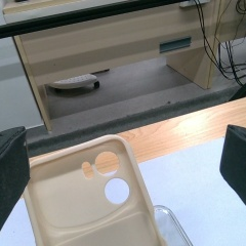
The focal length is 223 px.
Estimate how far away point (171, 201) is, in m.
0.251
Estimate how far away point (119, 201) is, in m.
0.262
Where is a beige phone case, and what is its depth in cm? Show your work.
Position in the image: (89, 204)
Edge pixels: (31, 223), (145, 187)
Size in the image = sqrt((145 - 31)**2 + (223 - 187)**2) = 120 px
Physical size ~ 8.2 cm
Distance = focal length * physical size / size in the image = 223 * 8.2 / 120 = 15.2 cm
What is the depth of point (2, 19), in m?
1.041
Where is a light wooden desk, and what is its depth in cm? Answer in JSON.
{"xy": [115, 46], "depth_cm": 129.2}
